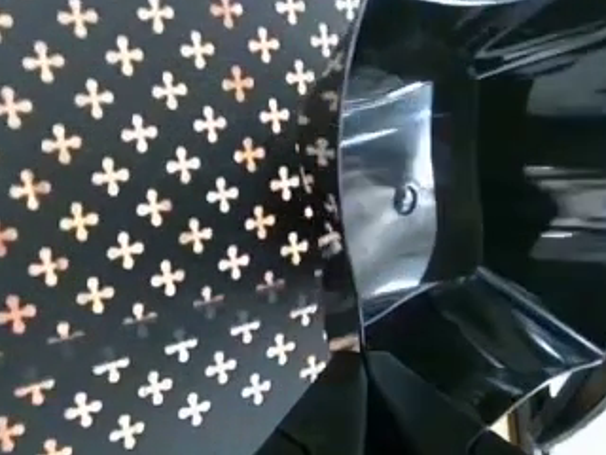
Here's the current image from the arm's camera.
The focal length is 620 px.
The small glossy black square plate @ (x=489, y=175) is at a depth of 15.8 centimetres.
Between pixel (x=44, y=122) and pixel (x=275, y=414), the one that comes first in depth is pixel (x=44, y=122).
In this image, the depth of pixel (x=53, y=122) is roughly 12.3 centimetres.
Relative to the camera, pixel (x=497, y=218) sits at a depth of 15.9 centimetres.
